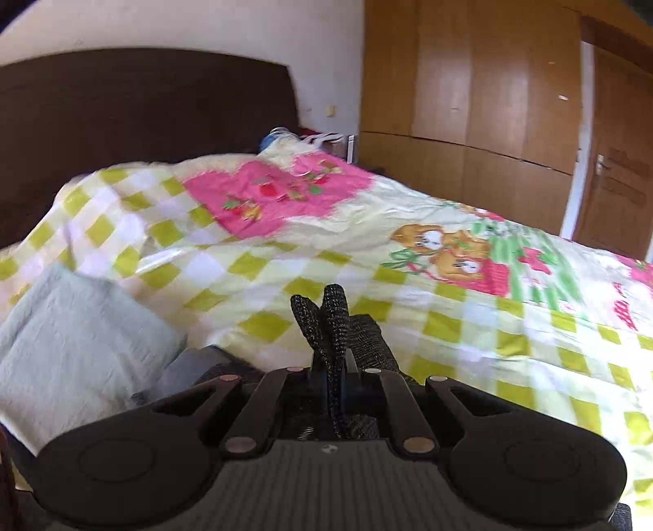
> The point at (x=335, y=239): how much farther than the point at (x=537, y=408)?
16.1 in.
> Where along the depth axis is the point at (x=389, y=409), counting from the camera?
2.8 in.
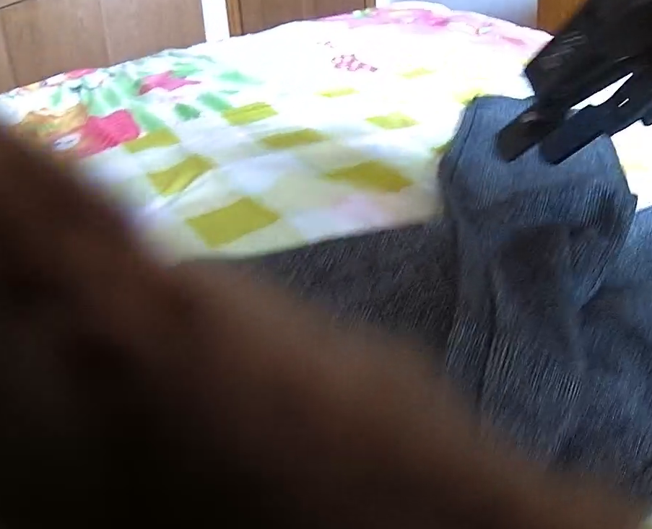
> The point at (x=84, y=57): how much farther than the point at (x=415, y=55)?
47.9 in.
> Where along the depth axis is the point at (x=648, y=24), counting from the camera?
6.9 in.
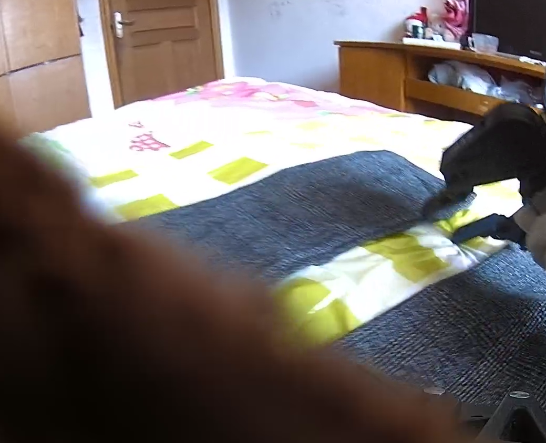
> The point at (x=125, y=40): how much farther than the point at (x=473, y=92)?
52.9 in.
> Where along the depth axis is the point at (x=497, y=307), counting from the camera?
8.6 in.
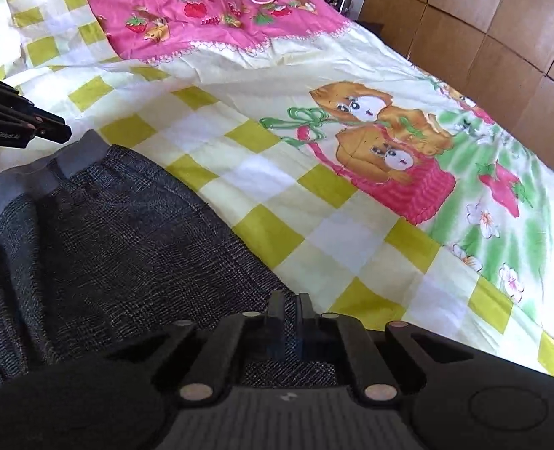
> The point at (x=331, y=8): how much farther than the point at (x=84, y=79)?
19.5 in.
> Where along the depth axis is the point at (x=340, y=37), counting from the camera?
30.4 in.
